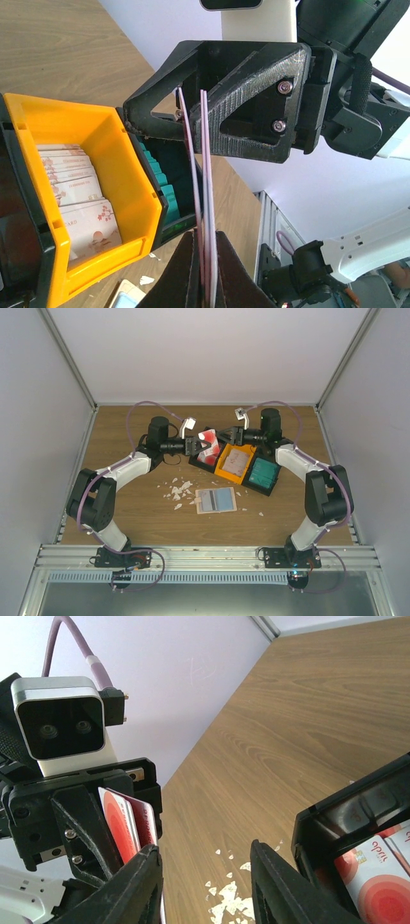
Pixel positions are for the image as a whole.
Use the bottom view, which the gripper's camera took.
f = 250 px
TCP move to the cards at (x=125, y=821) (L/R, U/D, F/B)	3.4cm to the left, 0.6cm up and 1.4cm forward
